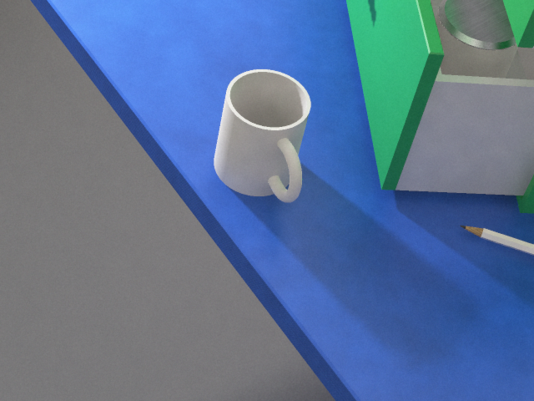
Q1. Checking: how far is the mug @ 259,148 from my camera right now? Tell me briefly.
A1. About 948 mm from the camera.

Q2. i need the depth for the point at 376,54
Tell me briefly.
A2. The camera is 1039 mm from the point at 376,54.

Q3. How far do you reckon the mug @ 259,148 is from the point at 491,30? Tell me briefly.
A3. roughly 220 mm

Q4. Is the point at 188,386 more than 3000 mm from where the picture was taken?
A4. Nope

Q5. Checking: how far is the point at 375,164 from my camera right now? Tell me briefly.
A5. Looks like 1037 mm.

